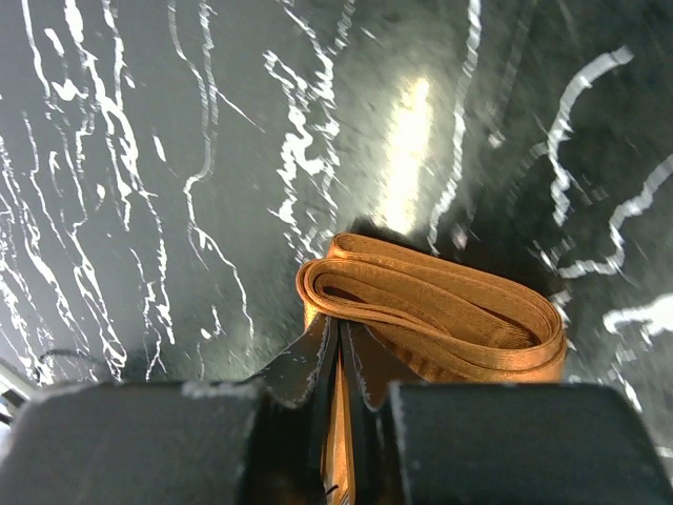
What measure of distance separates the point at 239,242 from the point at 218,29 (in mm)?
78

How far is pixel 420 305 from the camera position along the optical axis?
0.129m

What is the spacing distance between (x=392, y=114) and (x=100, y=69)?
133mm

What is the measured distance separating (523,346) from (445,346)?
25 mm

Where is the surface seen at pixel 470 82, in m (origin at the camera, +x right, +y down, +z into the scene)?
(0.033, -0.044, 0.104)

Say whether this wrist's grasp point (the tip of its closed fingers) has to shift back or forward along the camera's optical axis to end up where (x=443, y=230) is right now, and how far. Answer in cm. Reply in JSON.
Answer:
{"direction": "back", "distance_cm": 2.5}

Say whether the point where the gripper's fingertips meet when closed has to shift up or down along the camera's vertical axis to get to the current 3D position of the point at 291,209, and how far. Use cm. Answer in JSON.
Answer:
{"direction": "up", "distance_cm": 3.7}

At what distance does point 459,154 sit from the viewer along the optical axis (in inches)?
4.44

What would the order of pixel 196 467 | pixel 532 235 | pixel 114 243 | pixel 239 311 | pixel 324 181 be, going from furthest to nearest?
pixel 114 243 > pixel 239 311 > pixel 324 181 > pixel 532 235 > pixel 196 467

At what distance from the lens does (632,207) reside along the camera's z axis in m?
0.098

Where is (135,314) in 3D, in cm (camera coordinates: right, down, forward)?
(-12.3, 3.4, 24.4)

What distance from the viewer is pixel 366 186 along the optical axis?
0.431ft

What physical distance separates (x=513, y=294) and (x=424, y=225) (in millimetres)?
33

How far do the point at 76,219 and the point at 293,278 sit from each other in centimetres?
15.3

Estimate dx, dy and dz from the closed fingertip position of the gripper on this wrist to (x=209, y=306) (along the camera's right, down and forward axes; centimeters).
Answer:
(-6.3, 0.5, 5.3)

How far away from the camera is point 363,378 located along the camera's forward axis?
81mm

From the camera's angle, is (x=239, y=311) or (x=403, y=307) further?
(x=239, y=311)

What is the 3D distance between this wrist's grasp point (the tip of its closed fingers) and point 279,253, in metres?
0.034

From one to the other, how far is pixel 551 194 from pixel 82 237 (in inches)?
9.60

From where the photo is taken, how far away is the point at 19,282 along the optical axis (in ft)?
1.046

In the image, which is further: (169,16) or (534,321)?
(169,16)

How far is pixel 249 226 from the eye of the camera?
0.165 metres

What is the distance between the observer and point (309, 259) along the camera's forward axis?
0.156 meters

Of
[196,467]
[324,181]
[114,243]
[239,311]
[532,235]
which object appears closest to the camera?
[196,467]

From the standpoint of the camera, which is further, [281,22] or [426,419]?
[281,22]

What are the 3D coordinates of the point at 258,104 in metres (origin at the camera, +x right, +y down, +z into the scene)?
(-0.028, -0.052, 0.139)

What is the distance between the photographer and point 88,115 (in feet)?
0.617
